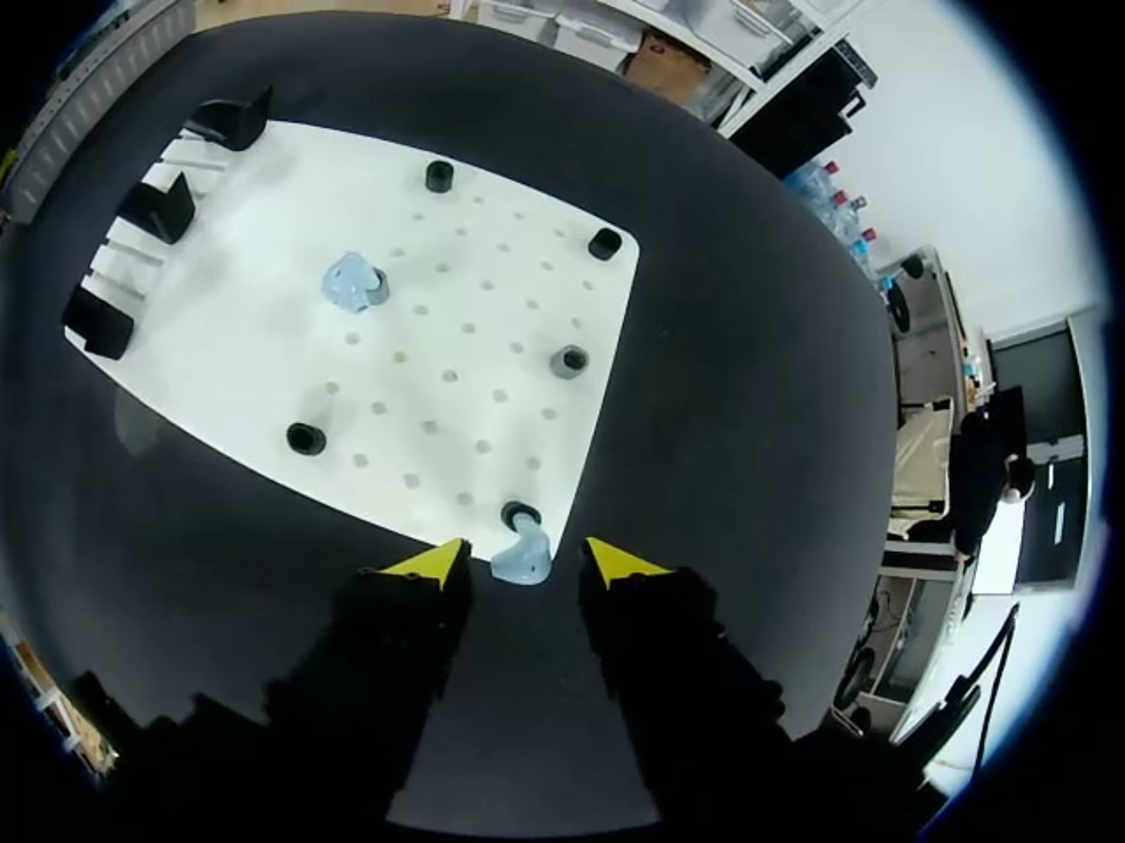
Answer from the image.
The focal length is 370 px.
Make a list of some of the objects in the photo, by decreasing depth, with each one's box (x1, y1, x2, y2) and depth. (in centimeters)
plastic water bottle: [784, 162, 838, 200]; 102.5 cm
white pegboard: [83, 121, 640, 558]; 13.5 cm
light blue plastic part: [490, 513, 552, 585]; 9.9 cm
light blue plastic part: [322, 253, 390, 314]; 9.5 cm

